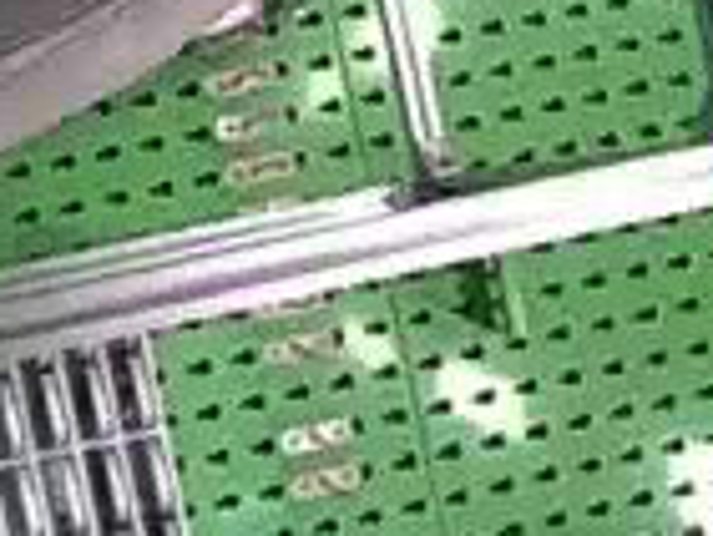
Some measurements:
i need the depth for the point at [139, 204]
(Unit: meters)

Approximately 1.17 m

What is the depth value of the point at [695, 103]? (Unit: meters)

Approximately 1.32 m

Is the point at [209, 452] located more distant from the camera compared to the point at [27, 528]? Return a boolean.

True

Distance of the point at [371, 134] from the lens? (Unit: meters)

Approximately 1.23 m

Which object has the greater depth, the point at [12, 457] or the point at [614, 321]?

The point at [614, 321]

Measure how far the point at [209, 452] and the point at [695, 103] are from each other. (Unit: meters)

Approximately 0.67 m

